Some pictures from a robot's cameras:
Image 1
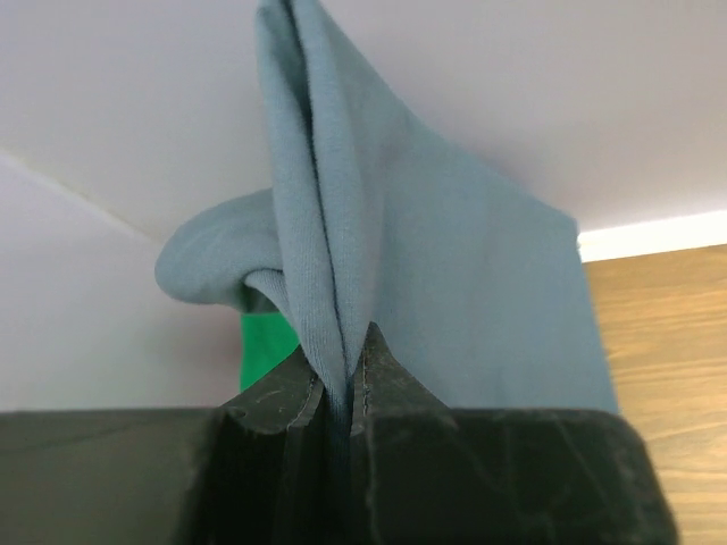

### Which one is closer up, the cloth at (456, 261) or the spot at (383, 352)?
spot at (383, 352)

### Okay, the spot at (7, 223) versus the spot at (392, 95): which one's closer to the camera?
spot at (392, 95)

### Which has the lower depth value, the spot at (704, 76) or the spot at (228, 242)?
spot at (228, 242)

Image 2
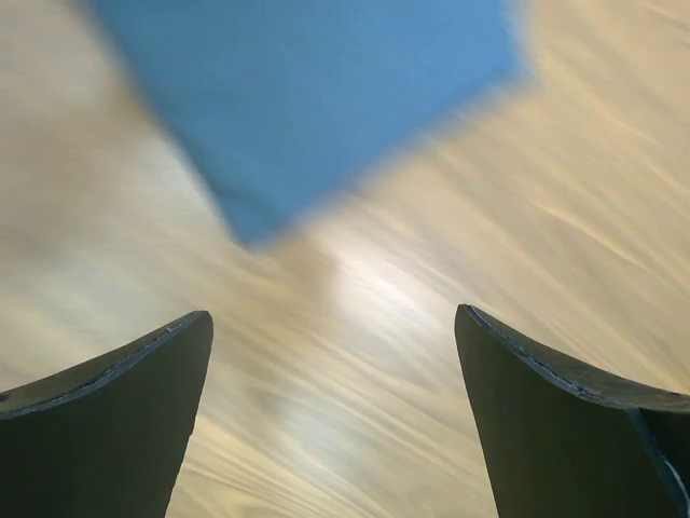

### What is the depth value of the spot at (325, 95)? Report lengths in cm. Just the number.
26.3

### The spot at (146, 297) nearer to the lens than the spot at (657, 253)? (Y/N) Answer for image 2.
Y

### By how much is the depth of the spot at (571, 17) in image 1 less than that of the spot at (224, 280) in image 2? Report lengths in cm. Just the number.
9.3

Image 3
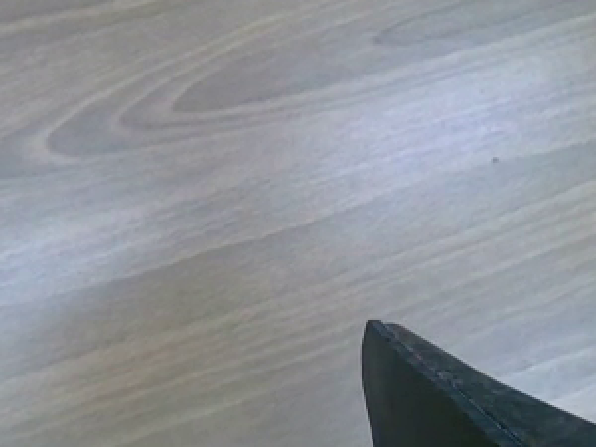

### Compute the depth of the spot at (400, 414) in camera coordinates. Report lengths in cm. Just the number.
12.7

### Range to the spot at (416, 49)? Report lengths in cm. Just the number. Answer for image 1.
17.8

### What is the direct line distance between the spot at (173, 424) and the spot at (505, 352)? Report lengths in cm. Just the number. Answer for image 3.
15.1

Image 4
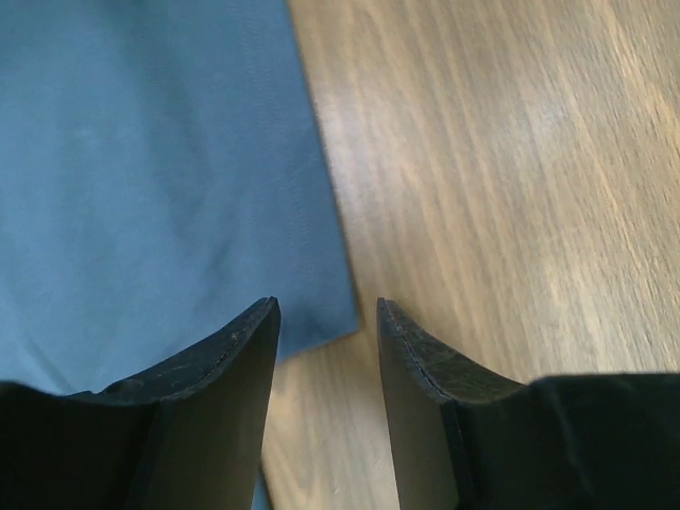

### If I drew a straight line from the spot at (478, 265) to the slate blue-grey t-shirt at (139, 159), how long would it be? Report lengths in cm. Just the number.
14.7

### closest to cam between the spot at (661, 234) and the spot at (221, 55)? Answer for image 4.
spot at (661, 234)

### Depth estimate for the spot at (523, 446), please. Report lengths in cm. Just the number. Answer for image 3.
8.9

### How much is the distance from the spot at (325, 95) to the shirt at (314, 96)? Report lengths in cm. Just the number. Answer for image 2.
0.7

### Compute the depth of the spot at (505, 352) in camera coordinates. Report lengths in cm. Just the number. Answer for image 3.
36.0

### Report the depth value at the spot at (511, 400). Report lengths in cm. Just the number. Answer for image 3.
10.4

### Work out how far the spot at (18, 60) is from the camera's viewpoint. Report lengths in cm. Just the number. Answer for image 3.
32.4

